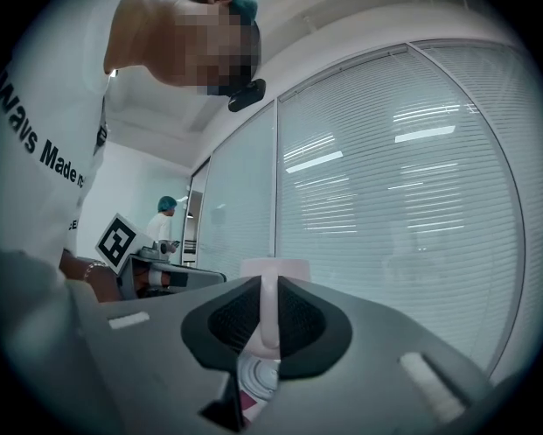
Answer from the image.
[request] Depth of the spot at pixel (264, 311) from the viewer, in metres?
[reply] 0.10 m.
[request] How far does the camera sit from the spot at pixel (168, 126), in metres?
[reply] 2.20 m.
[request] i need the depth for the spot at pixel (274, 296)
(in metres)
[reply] 0.10 m.
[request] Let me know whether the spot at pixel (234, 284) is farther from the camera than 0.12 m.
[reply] No.
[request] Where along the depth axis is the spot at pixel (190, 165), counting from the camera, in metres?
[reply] 2.59 m.
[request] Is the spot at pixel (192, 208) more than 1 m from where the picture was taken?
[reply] Yes.
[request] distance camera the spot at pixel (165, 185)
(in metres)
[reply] 2.21 m.
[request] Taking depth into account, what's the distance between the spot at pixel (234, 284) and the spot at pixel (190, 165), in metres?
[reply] 3.31 m.
